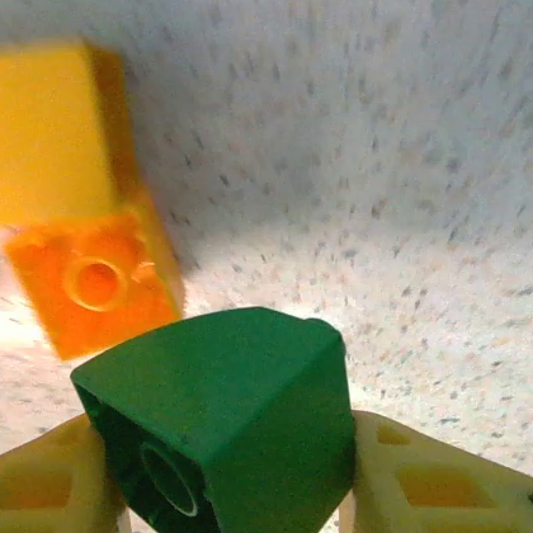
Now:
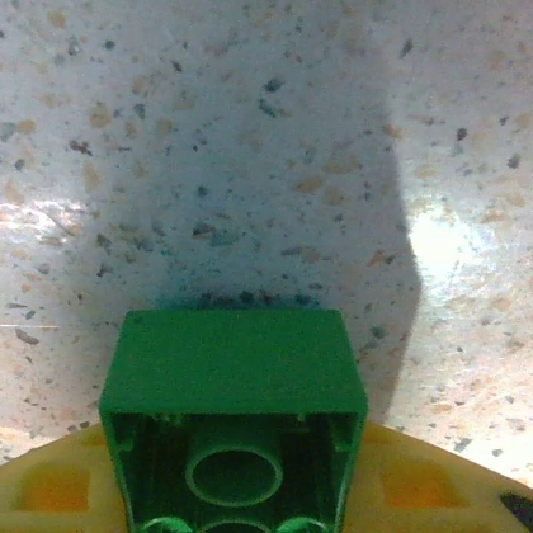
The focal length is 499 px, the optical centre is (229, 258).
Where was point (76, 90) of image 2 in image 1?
out of view
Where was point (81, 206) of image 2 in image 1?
out of view
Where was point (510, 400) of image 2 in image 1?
out of view
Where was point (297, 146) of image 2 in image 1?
out of view
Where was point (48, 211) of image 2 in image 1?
out of view
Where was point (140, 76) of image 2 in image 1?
out of view
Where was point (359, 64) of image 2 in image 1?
out of view
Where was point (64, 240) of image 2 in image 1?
out of view
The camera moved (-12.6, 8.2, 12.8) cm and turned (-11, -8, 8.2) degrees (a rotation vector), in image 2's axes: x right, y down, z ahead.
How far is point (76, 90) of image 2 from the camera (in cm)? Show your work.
Match in image 1: out of view, so can't triangulate
Depth by eye ≈ 6.1 cm
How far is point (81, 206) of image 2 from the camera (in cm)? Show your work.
Match in image 1: out of view, so can't triangulate
Depth by eye ≈ 7.0 cm
